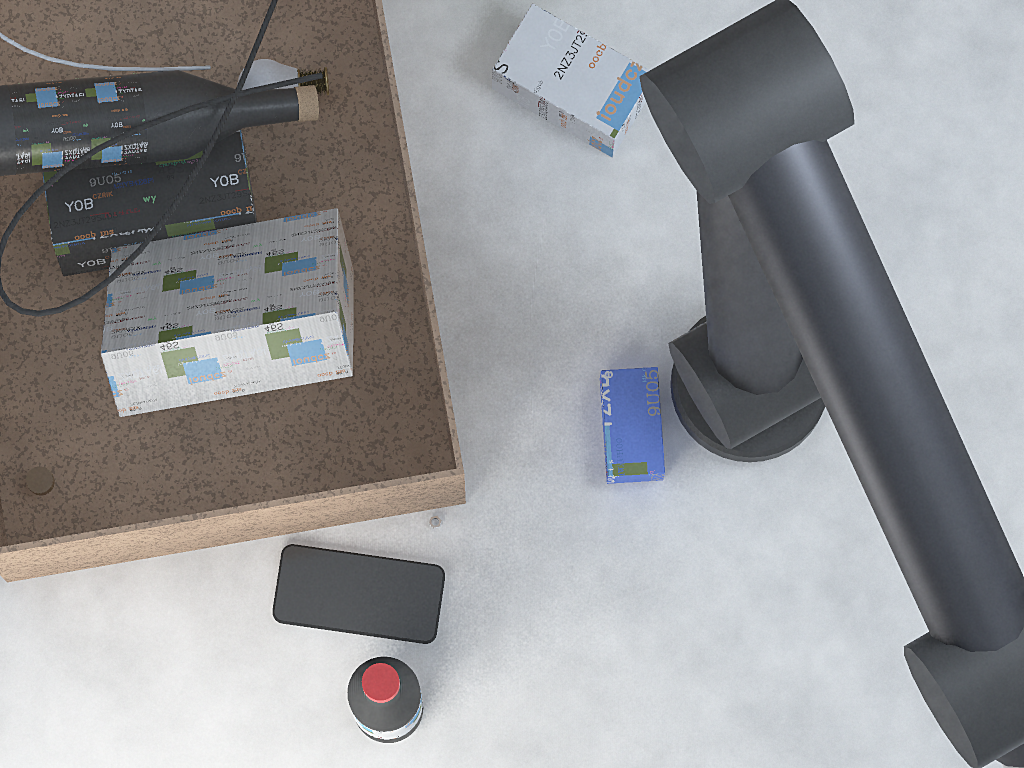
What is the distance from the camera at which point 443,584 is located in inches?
130.45

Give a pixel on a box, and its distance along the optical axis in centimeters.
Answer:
(229, 313), 318.3 centimeters

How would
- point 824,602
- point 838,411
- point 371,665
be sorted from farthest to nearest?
point 824,602 > point 371,665 > point 838,411

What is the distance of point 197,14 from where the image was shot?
3.404 metres

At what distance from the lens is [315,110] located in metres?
3.293

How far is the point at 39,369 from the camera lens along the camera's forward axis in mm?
3348

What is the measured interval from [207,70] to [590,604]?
57.9cm

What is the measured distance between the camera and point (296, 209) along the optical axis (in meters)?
3.374

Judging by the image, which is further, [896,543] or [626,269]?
[626,269]

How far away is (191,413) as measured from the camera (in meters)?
3.342

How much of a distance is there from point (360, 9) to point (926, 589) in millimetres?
910

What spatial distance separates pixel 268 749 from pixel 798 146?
0.892 m

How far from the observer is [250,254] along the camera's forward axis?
3255 mm

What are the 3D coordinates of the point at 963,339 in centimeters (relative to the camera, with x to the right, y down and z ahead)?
(39.3, -3.9, 336.0)

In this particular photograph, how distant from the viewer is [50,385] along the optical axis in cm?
334.6

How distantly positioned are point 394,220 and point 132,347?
31.4 centimetres

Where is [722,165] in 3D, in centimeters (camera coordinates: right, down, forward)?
(14.4, -14.9, 263.9)

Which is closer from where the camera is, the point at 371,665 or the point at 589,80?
the point at 371,665
